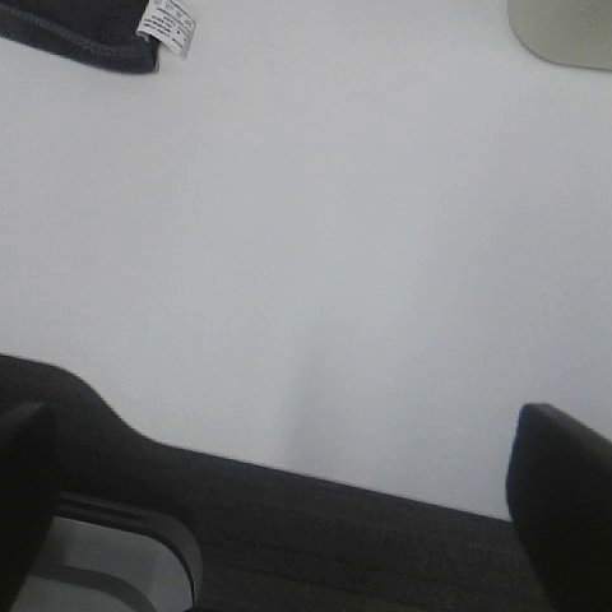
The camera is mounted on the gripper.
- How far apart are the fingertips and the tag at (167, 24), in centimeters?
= 26.7
